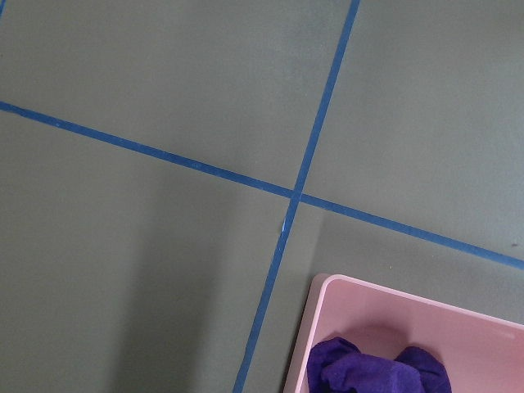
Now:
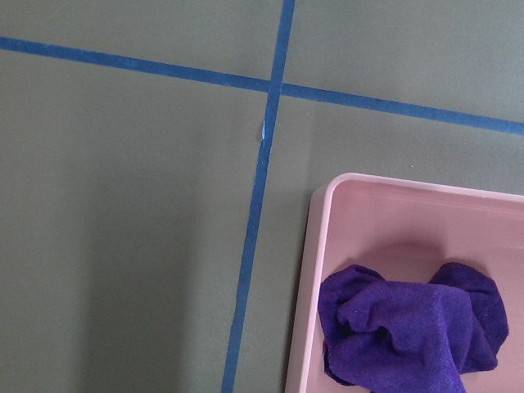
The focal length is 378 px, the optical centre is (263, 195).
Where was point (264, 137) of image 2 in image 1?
[283, 231]
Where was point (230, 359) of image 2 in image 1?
out of view
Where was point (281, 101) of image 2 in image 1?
[299, 206]
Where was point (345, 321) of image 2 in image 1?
[326, 380]
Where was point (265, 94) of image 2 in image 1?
[288, 199]
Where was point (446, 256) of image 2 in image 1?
[410, 341]
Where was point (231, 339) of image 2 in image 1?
[236, 382]
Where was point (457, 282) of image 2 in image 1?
[414, 362]
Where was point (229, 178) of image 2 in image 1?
[253, 257]
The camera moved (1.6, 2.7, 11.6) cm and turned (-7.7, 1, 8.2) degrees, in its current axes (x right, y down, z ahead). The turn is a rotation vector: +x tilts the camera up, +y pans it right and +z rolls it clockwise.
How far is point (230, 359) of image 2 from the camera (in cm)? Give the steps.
Same point in image 1: out of view, so can't triangulate
Estimated depth ≈ 32.4 cm
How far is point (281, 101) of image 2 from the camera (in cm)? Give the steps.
Same point in image 1: (299, 206)
Lens distortion: small
Without the rotation = (299, 206) rotated by (7.7, -1, -8.2) degrees = (290, 150)
Shift in y = 150 - 101 = 49 px
Pixels from centre = 150 - 195 = -45 px
Depth = (focal length × move down - pixels from centre × move ahead) / shift = (378 × 2.7 - (-45) × 11.6) / 49 = (1020.6 - (-522)) / 49 = 1542.6 / 49 = 31.5 cm
